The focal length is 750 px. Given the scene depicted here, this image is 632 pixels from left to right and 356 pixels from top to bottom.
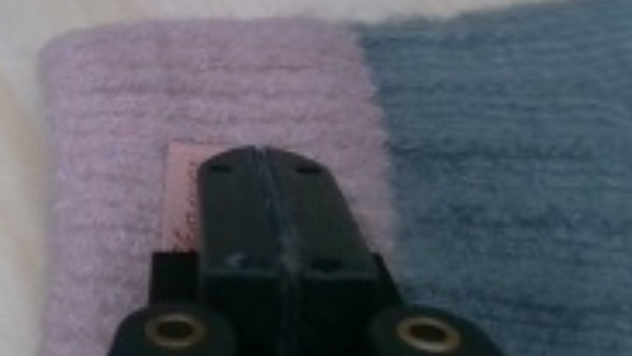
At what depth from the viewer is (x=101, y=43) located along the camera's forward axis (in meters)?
0.120

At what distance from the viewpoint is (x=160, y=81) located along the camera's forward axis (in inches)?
4.51

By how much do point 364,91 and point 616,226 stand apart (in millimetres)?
40

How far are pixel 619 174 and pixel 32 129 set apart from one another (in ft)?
0.308

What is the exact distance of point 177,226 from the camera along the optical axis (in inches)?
3.96

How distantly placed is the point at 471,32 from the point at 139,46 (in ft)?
0.200

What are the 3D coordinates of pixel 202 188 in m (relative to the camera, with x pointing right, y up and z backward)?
(-0.014, -0.001, -0.091)

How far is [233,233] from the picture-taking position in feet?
0.270

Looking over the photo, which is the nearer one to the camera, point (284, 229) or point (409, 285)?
point (284, 229)

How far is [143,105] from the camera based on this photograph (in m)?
0.112

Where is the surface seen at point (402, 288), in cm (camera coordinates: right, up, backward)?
(1.1, -1.5, -10.5)

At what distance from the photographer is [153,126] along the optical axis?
11.0cm

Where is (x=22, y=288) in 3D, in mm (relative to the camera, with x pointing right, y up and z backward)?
(-48, -18, -118)

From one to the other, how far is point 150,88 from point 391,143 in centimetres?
3.8

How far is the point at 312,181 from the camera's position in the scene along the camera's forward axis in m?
0.095

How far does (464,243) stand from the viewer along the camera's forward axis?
0.110 metres

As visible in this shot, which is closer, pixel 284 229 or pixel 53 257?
pixel 284 229

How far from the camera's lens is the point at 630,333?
0.105 m

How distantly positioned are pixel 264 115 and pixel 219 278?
45mm

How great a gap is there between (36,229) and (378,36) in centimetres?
6.9
